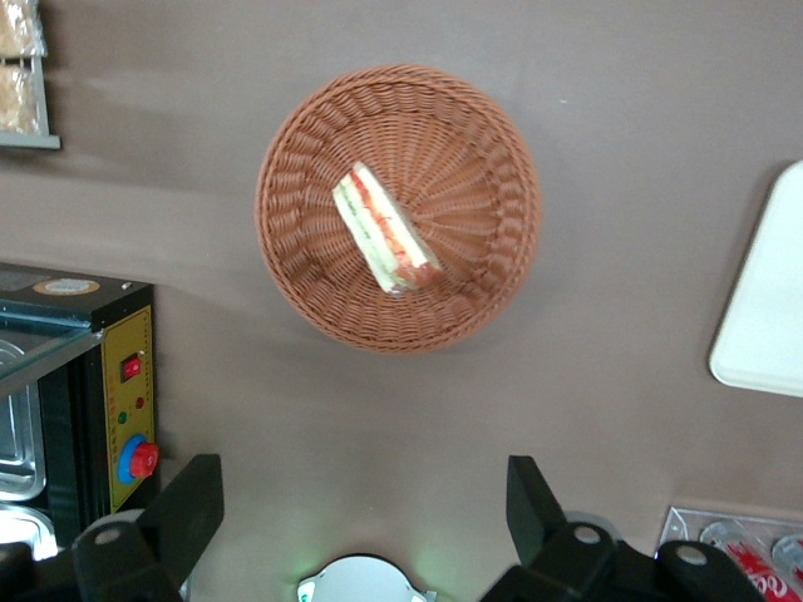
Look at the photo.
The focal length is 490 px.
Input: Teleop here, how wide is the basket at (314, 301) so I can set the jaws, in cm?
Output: Something like 29.3 cm.
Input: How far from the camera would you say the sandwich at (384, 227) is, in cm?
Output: The sandwich at (384, 227) sits about 46.4 cm away.
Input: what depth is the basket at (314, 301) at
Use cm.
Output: The depth is 54.4 cm.
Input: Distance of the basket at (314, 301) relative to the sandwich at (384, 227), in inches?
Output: The distance is about 5.3 in.
